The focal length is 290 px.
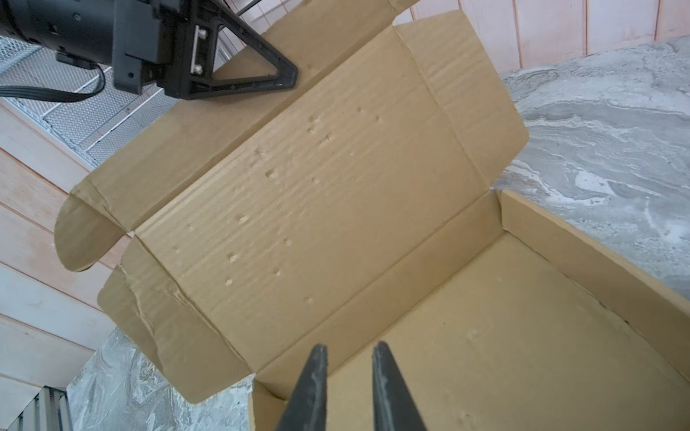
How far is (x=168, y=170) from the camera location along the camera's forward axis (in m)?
0.223

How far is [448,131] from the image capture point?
244 millimetres

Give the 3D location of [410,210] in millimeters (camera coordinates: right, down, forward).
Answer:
(58, -5, 258)

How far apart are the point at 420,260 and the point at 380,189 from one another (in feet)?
0.246

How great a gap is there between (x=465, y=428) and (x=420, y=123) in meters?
0.217

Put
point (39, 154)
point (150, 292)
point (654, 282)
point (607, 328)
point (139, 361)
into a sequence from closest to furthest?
point (654, 282)
point (607, 328)
point (150, 292)
point (139, 361)
point (39, 154)

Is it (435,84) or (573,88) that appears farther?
(573,88)

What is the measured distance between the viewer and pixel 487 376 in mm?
227

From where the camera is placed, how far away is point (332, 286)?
0.265 m

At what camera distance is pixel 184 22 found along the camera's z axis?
171 mm

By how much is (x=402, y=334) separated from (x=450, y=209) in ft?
0.390

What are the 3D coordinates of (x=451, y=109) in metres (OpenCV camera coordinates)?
(0.090, -0.084, 0.239)

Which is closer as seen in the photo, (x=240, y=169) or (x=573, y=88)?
(x=240, y=169)

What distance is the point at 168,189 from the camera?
227mm

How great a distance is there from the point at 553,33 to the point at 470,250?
1.071 ft

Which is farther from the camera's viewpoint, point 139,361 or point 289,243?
point 139,361

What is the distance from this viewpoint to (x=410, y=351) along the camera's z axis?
0.877ft

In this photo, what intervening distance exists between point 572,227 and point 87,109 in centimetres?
75.8

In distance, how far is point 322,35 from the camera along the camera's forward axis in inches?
8.35

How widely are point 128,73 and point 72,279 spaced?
0.635m

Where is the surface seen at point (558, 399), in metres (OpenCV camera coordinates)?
(0.142, 0.113, 0.200)

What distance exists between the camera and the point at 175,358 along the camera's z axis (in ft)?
0.872

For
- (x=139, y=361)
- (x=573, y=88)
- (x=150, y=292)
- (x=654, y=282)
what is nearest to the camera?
(x=654, y=282)
